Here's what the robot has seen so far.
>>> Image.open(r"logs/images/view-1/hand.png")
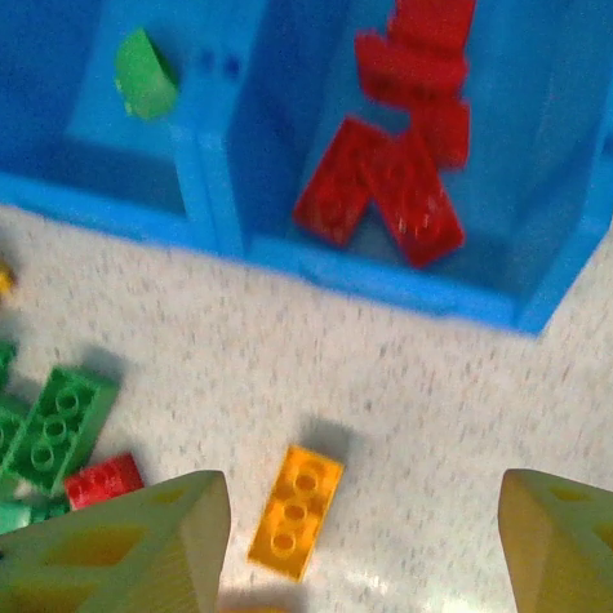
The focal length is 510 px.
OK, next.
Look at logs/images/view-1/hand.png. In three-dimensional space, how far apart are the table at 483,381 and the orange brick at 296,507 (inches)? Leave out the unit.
4.8

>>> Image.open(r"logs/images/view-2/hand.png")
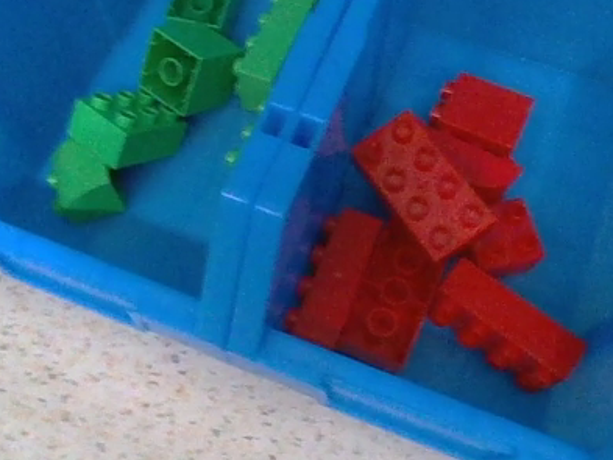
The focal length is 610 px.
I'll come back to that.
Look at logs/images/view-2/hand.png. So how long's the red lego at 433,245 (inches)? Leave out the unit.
2.5

